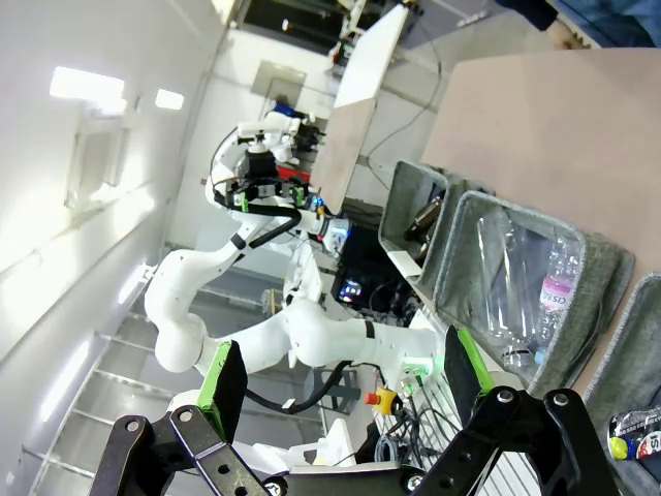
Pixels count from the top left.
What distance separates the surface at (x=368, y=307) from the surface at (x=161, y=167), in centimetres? roughly 346.8 centimetres
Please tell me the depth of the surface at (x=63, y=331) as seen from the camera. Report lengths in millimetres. roughly 2693 millimetres
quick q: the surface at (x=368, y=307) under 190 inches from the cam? yes
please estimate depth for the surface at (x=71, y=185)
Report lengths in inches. roughly 91.2 inches
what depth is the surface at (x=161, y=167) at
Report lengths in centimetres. roughly 448.3 centimetres
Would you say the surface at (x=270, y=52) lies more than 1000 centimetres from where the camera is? no
